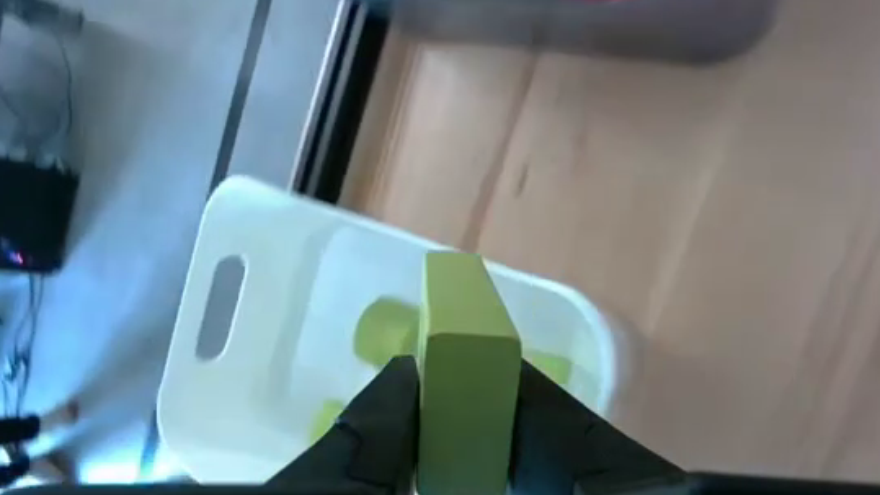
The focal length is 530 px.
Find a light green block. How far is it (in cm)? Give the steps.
Position in the image: (464, 376)
Edges: (418, 373), (517, 381)
Span in pixels = sqrt((517 - 418)^2 + (381 - 373)^2) = 99 px
True span ≈ 1.5 cm
Depth = focal length * true span / span in pixels = 530 * 1.5 / 99 = 8.0 cm
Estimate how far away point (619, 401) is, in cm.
21.4
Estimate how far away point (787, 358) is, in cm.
18.3
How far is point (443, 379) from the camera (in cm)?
7.9
